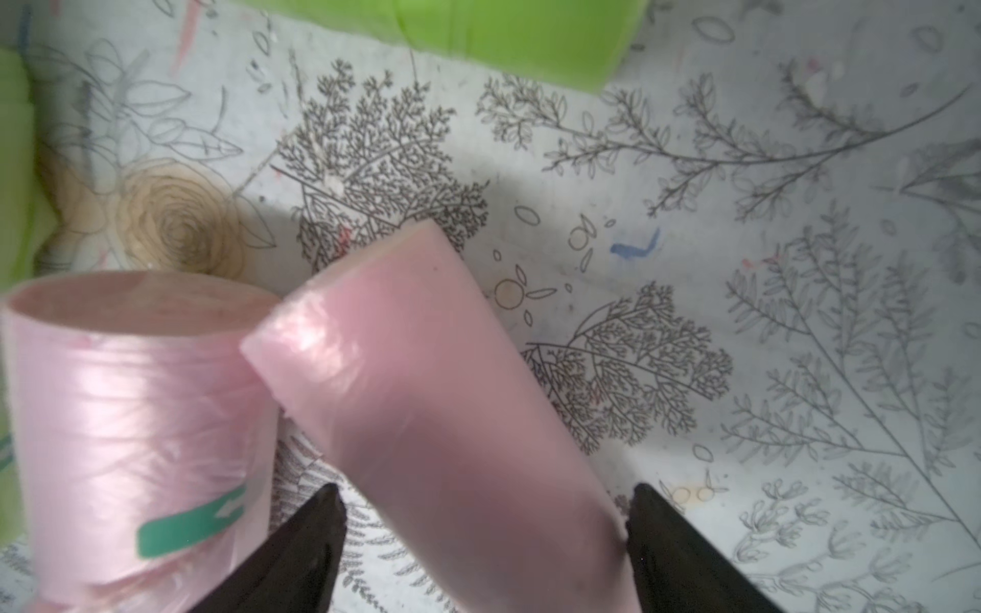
You're trying to reach the pink roll seen at (144, 407). Move left or right? left
wrist view, fingers at the pink roll seen at (144, 407), up or down? up
